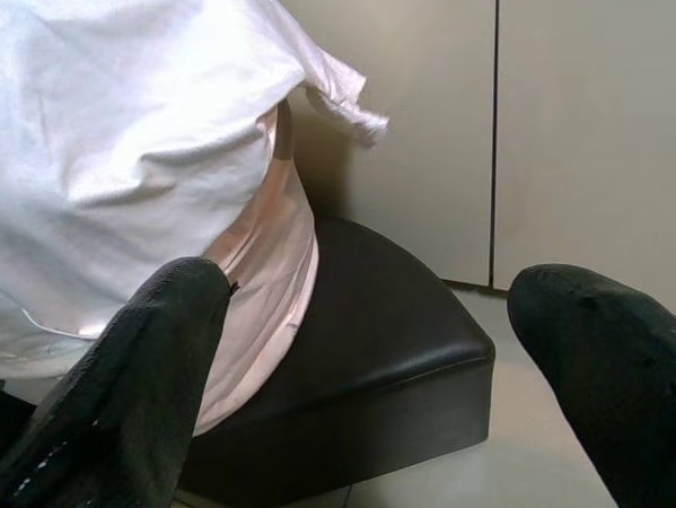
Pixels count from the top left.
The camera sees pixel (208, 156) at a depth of 0.23 meters.
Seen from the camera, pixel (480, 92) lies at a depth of 0.47 meters.
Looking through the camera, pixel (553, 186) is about 0.52 meters away.
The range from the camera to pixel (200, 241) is 0.26 meters.
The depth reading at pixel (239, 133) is 0.24 meters.
